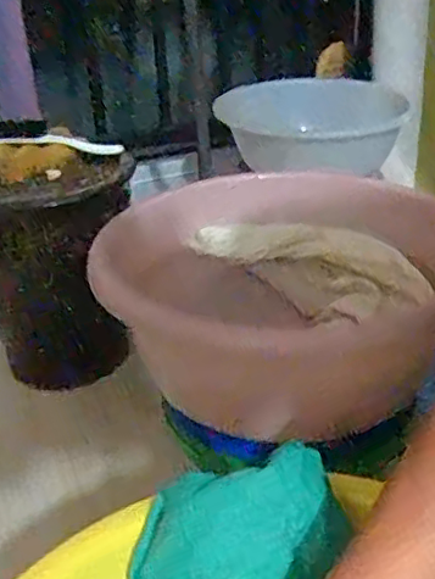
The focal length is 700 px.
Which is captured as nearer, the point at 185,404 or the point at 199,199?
the point at 185,404

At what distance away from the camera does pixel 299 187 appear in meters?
0.82

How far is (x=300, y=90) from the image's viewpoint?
1313 millimetres

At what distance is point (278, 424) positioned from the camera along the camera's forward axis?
636 mm

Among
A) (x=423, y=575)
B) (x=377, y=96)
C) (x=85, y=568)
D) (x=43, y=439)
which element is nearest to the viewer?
(x=423, y=575)

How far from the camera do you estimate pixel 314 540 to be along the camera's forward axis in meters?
0.40

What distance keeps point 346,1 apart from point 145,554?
1.29m

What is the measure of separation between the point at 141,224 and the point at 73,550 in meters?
0.41

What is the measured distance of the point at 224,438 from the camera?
2.113 feet

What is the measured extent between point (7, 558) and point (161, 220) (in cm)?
41.7

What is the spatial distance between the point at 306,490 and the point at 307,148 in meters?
0.74

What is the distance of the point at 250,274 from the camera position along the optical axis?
0.75m

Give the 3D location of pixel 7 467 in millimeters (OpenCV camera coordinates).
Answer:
(-262, 221, 925)

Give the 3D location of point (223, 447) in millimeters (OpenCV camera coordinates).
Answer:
(6, 142, 648)

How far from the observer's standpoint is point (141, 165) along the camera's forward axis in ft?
4.90

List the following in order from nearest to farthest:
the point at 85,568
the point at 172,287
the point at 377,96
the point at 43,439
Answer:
the point at 85,568, the point at 172,287, the point at 43,439, the point at 377,96

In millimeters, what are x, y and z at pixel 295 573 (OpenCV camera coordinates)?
(42, 152, 389)

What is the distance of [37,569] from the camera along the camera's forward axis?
0.41 m

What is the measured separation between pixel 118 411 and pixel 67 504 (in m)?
0.13

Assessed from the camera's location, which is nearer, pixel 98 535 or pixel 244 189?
pixel 98 535

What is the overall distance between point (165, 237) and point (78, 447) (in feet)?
1.12

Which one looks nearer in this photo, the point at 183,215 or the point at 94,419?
the point at 183,215

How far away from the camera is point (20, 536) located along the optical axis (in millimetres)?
858
